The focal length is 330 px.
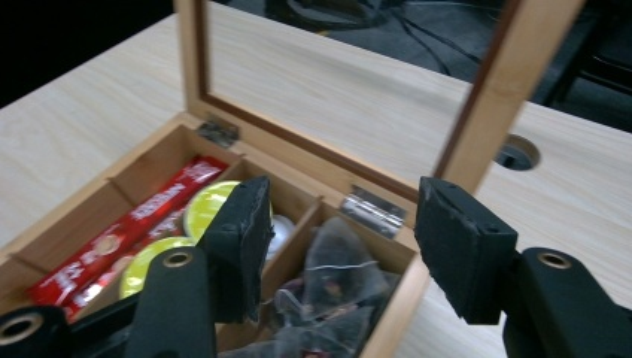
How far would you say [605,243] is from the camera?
25.9cm

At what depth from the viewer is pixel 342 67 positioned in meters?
0.421

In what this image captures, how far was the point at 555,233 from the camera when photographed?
266 millimetres

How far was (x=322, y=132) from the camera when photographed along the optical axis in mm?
353

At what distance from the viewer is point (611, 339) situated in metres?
0.046

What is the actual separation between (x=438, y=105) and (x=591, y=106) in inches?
50.02

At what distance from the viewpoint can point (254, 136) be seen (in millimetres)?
240

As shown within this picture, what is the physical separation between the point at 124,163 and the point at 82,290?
0.295 feet

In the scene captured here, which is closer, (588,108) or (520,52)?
(520,52)

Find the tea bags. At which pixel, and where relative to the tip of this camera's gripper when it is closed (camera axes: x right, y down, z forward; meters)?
(328, 291), offset (-0.001, 0.058, 0.073)

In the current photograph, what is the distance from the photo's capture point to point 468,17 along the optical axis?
1668 mm

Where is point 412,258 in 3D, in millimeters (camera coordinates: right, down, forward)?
(57, 47, 191)

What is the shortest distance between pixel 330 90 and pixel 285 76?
0.065 m

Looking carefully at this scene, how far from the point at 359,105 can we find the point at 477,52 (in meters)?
1.390

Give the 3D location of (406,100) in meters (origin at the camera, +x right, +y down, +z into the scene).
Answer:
(0.105, -0.091, 0.376)

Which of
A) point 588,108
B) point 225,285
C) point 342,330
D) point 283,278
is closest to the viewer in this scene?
point 225,285

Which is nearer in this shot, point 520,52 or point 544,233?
point 520,52

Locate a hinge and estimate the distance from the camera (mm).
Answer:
(373, 209), 204 mm

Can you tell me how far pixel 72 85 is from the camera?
0.433 metres
